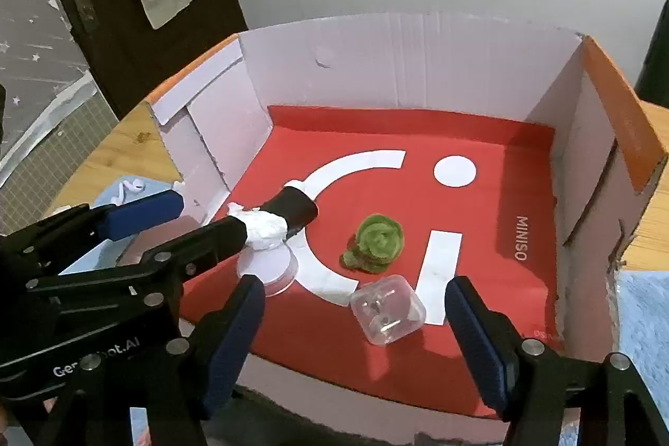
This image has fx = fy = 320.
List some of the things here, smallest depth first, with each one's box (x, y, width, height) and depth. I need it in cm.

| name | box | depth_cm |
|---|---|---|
| clear plastic cube | [349, 275, 77, 71] | 16.3 |
| green plush toy | [340, 214, 64, 60] | 17.7 |
| black cylinder | [260, 186, 58, 52] | 22.0 |

